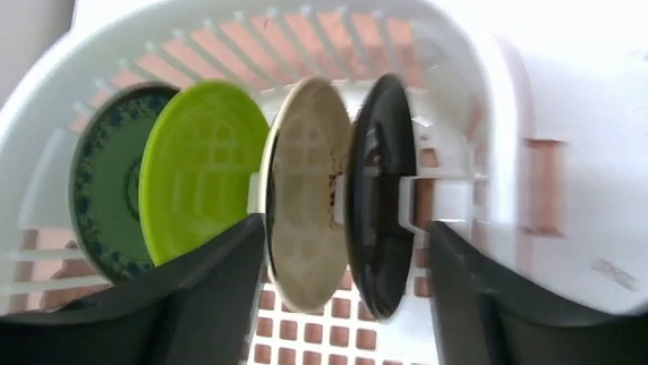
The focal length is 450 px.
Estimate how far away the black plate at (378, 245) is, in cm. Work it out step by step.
Physical span ≈ 13.7 cm
Opposite edges: (376, 317), (384, 76)
Apparent span = √((384 − 376)² + (317 − 76)²) = 241 px
Distance = focal length × physical span / apparent span = 450 × 13.7 / 241 = 25.6 cm
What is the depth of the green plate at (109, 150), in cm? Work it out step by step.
Physical span ≈ 12.3 cm
Opposite edges: (103, 274), (130, 88)
Apparent span = √((130 − 103)² + (274 − 88)²) = 188 px
Distance = focal length × physical span / apparent span = 450 × 12.3 / 188 = 29.4 cm
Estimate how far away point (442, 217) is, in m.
0.31
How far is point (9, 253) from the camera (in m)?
0.29
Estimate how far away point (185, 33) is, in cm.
28.6
